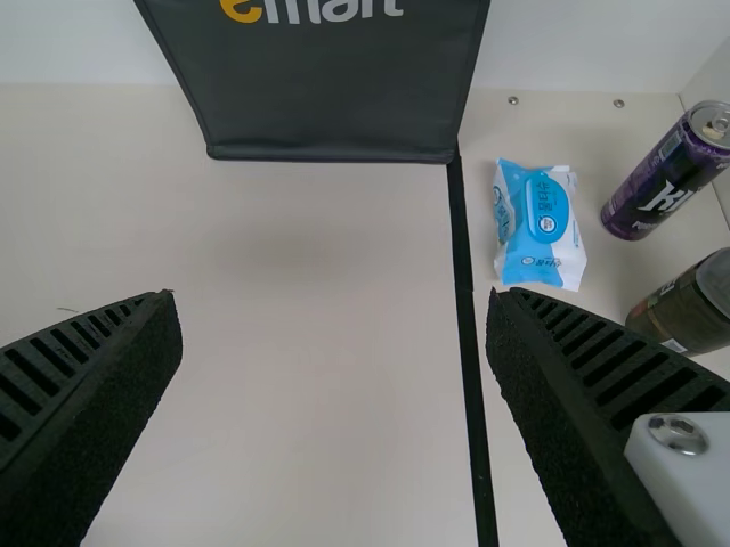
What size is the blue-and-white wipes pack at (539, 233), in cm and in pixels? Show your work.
Real size: about 12.1 cm
Endpoints: (538, 168), (540, 281)
Size in the image = sqrt((540 - 538)^2 + (281 - 168)^2) = 113 px
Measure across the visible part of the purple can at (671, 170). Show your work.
Real size: about 5.5 cm
Endpoints: (651, 150), (694, 193)
Size in the image = sqrt((694 - 651)^2 + (193 - 150)^2) = 61 px
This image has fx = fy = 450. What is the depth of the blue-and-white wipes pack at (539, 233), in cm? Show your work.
Depth = focal length * real size / size in the image = 450 * 12.1 / 113 = 48.2 cm
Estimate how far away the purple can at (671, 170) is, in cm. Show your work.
Depth = focal length * real size / size in the image = 450 * 5.5 / 61 = 40.6 cm
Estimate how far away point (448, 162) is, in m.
0.541
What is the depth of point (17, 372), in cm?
7.7
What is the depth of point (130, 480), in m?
0.393
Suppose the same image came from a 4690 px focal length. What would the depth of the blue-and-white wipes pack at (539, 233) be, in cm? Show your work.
Depth = focal length * real size / size in the image = 4690 * 12.1 / 113 = 502.2 cm
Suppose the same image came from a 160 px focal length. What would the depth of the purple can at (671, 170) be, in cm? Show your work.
Depth = focal length * real size / size in the image = 160 * 5.5 / 61 = 14.4 cm
